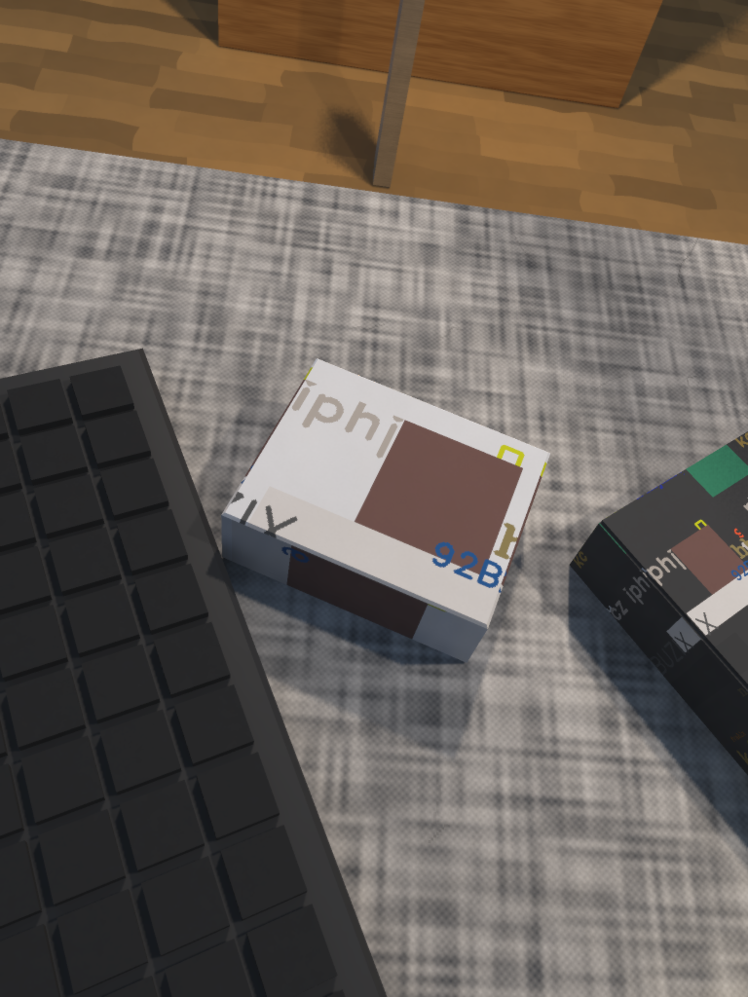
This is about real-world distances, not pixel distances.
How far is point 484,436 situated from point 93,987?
179 mm

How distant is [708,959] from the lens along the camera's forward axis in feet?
0.734

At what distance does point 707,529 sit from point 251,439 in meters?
0.148

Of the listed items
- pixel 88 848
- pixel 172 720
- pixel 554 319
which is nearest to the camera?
pixel 88 848

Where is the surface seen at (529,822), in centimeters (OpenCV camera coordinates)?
(4.2, 8.8, 23.6)

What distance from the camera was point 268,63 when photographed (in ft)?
5.349

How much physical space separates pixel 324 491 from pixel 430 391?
0.079 meters

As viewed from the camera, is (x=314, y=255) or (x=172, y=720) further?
(x=314, y=255)

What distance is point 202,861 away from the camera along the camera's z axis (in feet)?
0.669

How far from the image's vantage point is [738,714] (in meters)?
0.243

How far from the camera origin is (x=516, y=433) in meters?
0.308

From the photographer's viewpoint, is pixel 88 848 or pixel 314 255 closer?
pixel 88 848

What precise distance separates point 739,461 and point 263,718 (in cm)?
17.0

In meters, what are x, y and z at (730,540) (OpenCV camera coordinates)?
(0.108, 0.013, 0.261)

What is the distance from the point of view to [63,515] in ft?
0.810

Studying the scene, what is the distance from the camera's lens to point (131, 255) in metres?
0.328

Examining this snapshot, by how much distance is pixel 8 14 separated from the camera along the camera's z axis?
1.600 metres

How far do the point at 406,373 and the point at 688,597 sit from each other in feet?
0.417

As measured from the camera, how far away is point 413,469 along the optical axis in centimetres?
26.0

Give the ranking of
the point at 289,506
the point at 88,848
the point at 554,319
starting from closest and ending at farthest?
the point at 88,848 → the point at 289,506 → the point at 554,319

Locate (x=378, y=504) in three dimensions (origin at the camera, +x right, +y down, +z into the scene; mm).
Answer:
(1, 2, 252)

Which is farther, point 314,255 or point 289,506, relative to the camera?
point 314,255

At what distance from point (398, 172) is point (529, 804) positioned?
1432 millimetres
